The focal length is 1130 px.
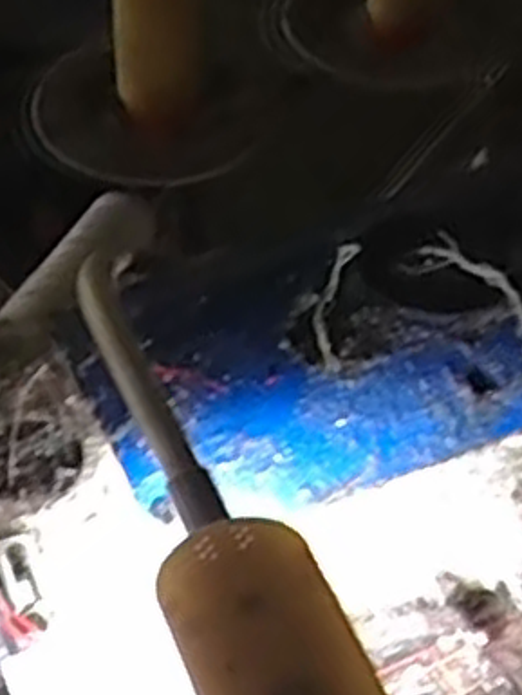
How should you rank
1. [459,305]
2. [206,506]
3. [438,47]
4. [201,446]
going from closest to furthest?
[206,506] → [201,446] → [459,305] → [438,47]

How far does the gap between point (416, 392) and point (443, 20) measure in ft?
1.108

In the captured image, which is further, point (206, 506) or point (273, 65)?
point (273, 65)

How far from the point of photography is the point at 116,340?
0.252 metres

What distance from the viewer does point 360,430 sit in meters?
0.274

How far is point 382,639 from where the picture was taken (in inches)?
11.28

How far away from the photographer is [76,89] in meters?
0.562

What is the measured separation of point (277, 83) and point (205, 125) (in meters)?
0.061

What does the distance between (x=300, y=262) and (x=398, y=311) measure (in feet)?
0.101

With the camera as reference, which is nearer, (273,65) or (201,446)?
(201,446)

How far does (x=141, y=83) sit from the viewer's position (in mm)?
537

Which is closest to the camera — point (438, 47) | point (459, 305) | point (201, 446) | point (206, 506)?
point (206, 506)

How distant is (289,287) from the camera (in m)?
0.298

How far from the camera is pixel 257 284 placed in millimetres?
301

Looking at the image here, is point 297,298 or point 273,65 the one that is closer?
point 297,298

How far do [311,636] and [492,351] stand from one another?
0.359 feet

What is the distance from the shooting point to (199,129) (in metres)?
0.541

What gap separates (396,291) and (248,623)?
117 mm

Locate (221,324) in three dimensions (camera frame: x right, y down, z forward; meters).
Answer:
(-0.010, -0.006, 0.290)

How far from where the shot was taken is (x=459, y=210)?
308mm

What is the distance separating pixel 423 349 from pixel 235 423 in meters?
0.052

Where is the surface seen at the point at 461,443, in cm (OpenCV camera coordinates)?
(5.0, 2.4, 28.3)

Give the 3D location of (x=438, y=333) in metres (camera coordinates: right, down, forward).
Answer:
(0.044, -0.003, 0.287)
